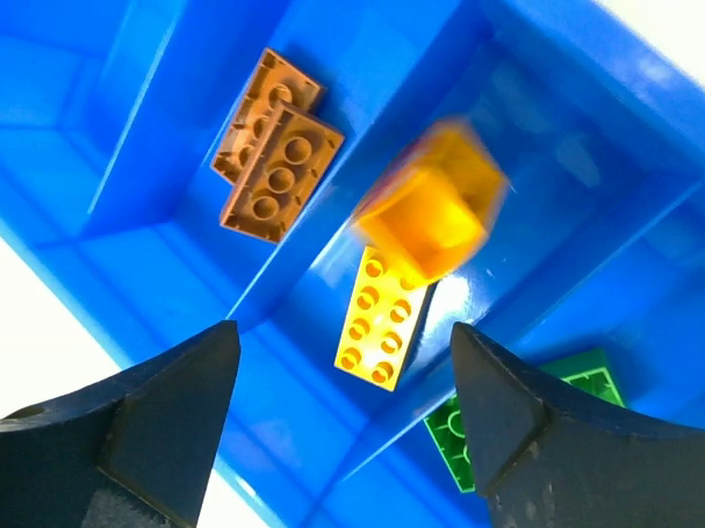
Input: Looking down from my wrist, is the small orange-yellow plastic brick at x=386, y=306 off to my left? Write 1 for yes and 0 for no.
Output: 0
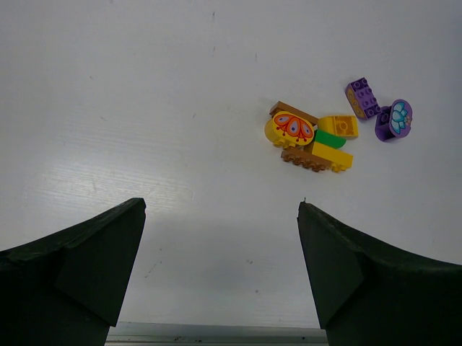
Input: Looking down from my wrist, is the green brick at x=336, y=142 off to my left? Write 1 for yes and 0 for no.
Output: 0
